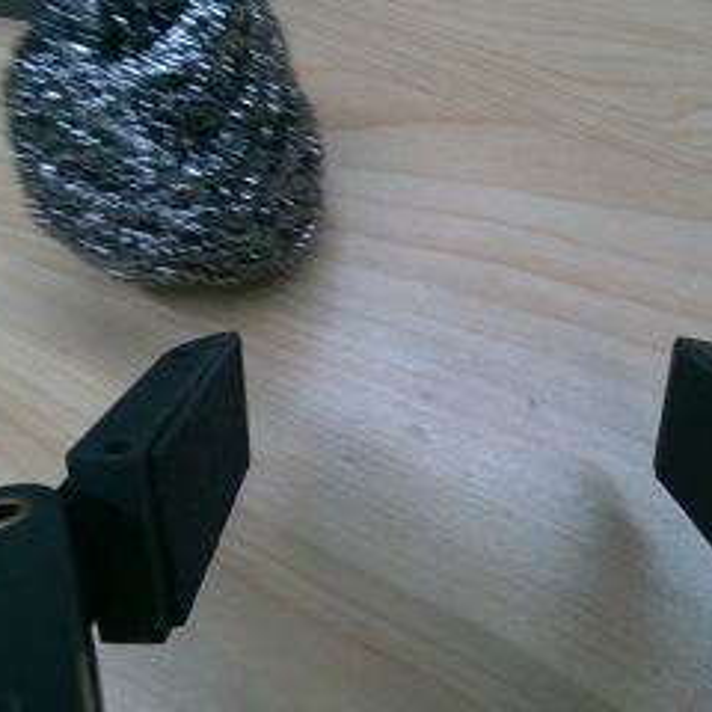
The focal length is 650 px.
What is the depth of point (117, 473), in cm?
6.4
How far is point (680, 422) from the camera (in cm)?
9.2
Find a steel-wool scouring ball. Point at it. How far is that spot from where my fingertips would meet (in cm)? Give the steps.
Where the fingertips would meet: at (450, 393), depth: about 11.2 cm
Steel-wool scouring ball: at (167, 143), depth: about 10.6 cm
Ahead = object depth - fingertip depth = 10.6 - 11.2 = -0.6 cm
Right of the fingertips: about -4.7 cm
Down from the fingertips: about -4.2 cm
Distance = sqrt(ahead^2 + right^2 + down^2) = sqrt((-0.6)^2 + (-4.7)^2 + (-4.2)^2) = 6.3 cm
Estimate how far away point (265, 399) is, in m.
0.130
